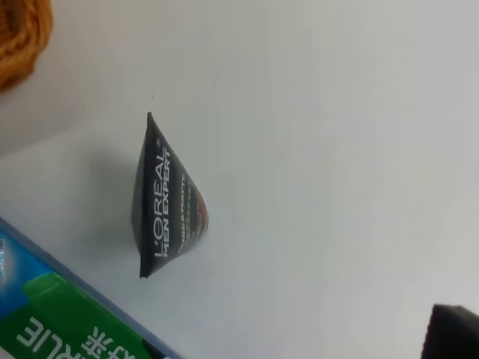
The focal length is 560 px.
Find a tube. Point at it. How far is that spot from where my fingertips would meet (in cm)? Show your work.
Where the fingertips would meet: at (200, 348), depth ≈ 12.0 cm
Tube: at (166, 205), depth ≈ 27.8 cm
Forward = object depth − fingertip depth = 27.8 − 12.0 = 15.8 cm
Right of the fingertips ≈ -1.3 cm
Down from the fingertips ≈ -3.2 cm
Straight-line distance = √(forward² + right² + down²) = √(15.8² + (-1.3)² + (-3.2)²) = 16.2 cm
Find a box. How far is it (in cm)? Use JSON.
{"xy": [50, 341], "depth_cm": 33.6}
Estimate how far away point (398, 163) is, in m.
0.379
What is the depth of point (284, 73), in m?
0.393
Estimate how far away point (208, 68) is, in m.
0.396
